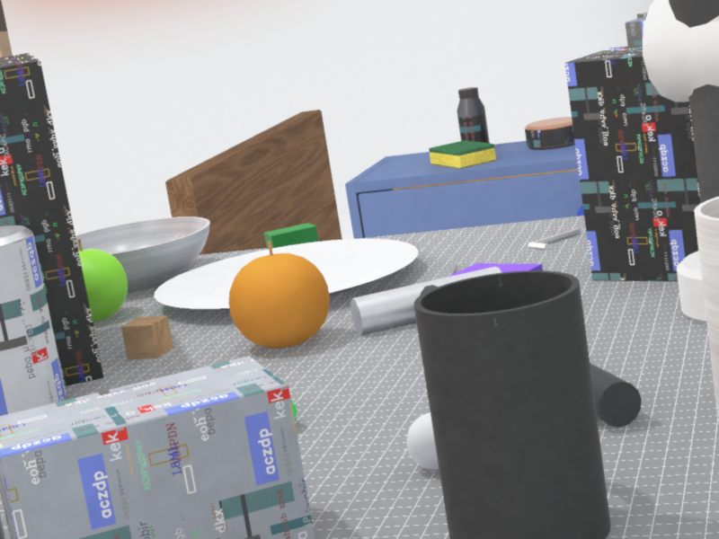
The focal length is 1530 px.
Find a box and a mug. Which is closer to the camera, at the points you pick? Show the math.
Box: pixel (44, 211), depth ≈ 105.5 cm
Mug: pixel (513, 407), depth ≈ 64.5 cm
Comparison: 64.5 < 105.5
Closer: mug
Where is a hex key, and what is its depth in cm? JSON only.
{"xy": [553, 239], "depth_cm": 128.7}
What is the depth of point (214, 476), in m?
0.704
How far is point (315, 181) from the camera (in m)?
3.632
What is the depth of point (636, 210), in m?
1.101
